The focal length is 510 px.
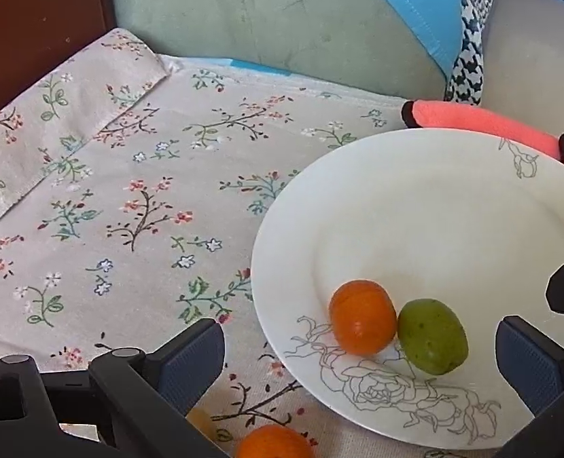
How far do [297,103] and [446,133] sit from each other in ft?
0.423

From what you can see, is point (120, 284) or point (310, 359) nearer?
point (310, 359)

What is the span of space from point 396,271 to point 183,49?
12.52 inches

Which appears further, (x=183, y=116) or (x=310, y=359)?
(x=183, y=116)

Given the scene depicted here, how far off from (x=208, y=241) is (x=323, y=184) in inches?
2.96

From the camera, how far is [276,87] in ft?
1.334

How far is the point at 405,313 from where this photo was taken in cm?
21.9

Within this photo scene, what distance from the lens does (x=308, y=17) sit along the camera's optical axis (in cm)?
39.0

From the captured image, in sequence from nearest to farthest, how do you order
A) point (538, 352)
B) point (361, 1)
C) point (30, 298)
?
point (538, 352)
point (30, 298)
point (361, 1)

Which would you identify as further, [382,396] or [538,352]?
[382,396]

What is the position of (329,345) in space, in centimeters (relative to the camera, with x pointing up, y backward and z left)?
(-5.3, -22.8, -2.1)

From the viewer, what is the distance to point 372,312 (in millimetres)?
214

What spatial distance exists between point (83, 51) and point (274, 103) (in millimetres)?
174

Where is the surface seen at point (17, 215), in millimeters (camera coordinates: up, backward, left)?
(7, -315, 182)

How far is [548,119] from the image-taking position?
939 mm

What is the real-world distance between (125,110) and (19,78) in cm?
9.7

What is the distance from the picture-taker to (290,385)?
0.222 meters

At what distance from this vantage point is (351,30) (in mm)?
382

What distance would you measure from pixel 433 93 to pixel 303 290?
24.2 centimetres

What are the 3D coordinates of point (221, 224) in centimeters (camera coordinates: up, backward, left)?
(0.3, -30.1, 3.6)

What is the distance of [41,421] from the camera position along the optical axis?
2.87 inches

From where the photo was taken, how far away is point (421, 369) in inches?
8.36

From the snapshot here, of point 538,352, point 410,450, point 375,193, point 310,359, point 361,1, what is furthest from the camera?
point 361,1
